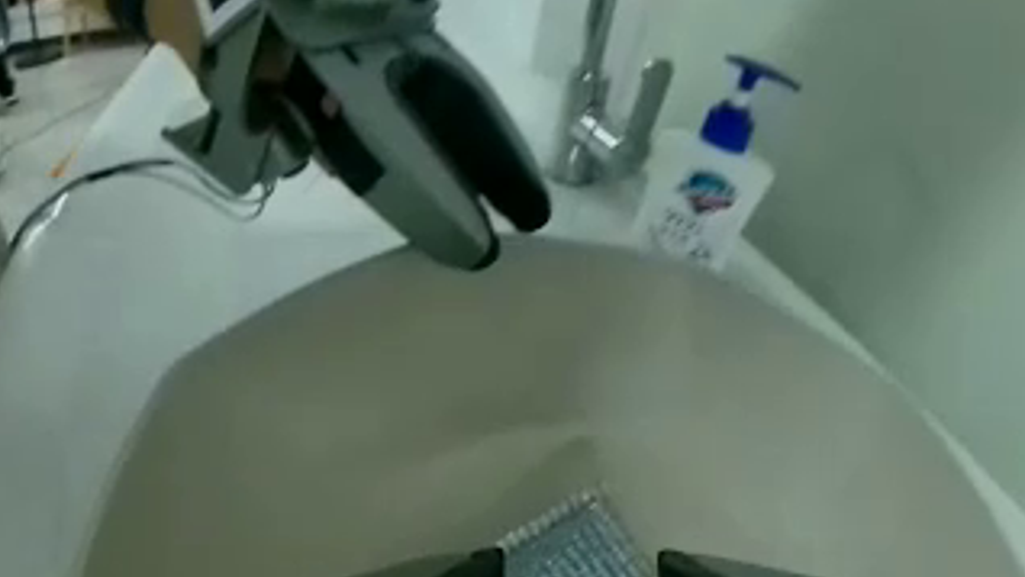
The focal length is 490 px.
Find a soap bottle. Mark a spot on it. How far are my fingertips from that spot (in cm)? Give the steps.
Where the fingertips would meet: at (554, 551), depth ≈ 10.7 cm
Soap bottle: at (704, 185), depth ≈ 29.5 cm
Ahead = object depth - fingertip depth = 29.5 - 10.7 = 18.8 cm
Right of the fingertips ≈ 8.2 cm
Down from the fingertips ≈ -13.9 cm
Distance = sqrt(ahead^2 + right^2 + down^2) = sqrt(18.8^2 + 8.2^2 + (-13.9)^2) = 24.8 cm
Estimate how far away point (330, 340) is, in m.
0.170
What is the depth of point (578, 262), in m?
0.228
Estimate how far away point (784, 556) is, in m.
0.216
